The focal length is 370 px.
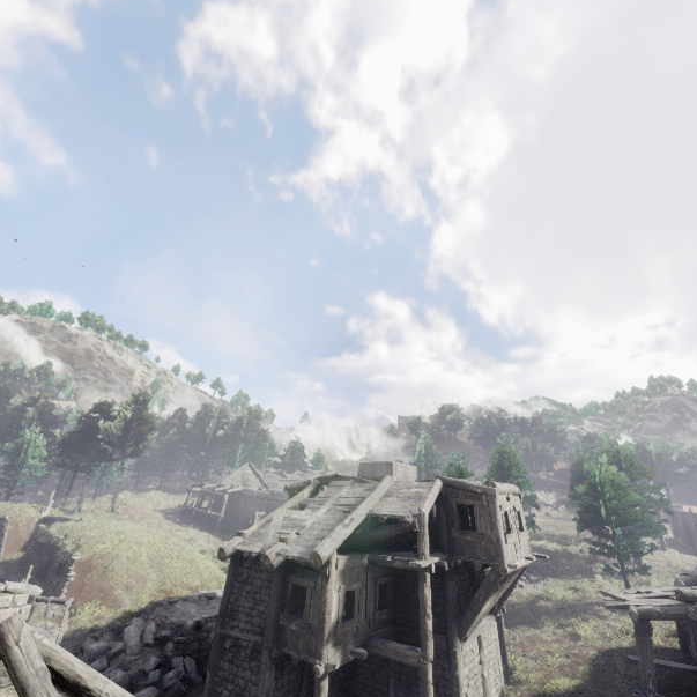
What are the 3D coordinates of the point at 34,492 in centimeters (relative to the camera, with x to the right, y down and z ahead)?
(-5298, 2464, 6299)

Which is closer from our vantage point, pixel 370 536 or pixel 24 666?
pixel 24 666

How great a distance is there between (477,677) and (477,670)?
21cm

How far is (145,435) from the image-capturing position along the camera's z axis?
147ft

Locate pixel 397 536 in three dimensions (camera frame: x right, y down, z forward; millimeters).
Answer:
(1902, 7442, 14585)

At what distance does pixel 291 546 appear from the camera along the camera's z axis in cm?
1415

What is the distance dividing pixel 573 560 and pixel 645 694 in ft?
87.7

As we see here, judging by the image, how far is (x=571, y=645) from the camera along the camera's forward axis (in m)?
20.5

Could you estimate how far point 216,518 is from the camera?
46701mm

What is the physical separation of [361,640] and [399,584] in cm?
297

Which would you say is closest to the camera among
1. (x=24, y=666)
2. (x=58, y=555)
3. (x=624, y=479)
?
(x=24, y=666)

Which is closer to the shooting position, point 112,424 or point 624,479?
point 624,479

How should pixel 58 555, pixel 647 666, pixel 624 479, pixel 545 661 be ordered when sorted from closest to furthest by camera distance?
pixel 647 666
pixel 545 661
pixel 58 555
pixel 624 479

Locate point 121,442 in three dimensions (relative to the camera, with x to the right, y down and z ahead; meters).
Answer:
(-26.95, 11.34, 44.31)

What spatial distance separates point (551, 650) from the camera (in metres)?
20.2

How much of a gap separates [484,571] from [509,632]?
773cm

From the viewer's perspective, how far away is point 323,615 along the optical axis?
12624mm

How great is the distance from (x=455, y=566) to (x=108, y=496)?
57.7 metres

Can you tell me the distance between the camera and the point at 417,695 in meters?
14.3

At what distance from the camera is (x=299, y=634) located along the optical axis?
12.9 meters

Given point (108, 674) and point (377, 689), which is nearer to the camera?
point (377, 689)

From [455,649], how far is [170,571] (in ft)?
67.6

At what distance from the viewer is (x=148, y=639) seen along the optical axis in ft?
60.2
